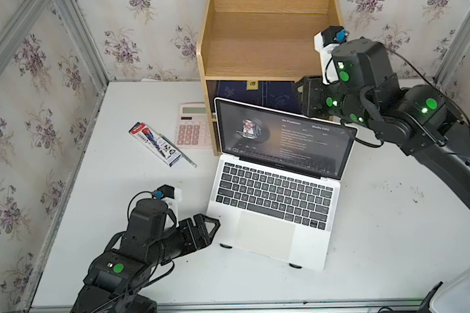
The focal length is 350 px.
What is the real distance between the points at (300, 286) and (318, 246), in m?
0.10
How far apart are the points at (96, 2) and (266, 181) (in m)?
0.73
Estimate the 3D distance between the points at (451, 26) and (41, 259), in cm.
134.7
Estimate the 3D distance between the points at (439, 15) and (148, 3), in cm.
88.7
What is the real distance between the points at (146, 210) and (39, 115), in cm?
51.6
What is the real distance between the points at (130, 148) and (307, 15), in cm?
64.4
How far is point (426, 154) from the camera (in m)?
0.44
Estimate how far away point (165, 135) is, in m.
1.08
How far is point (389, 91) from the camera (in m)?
0.48
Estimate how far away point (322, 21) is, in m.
0.93
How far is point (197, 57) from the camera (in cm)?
74.4
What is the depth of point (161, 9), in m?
1.07
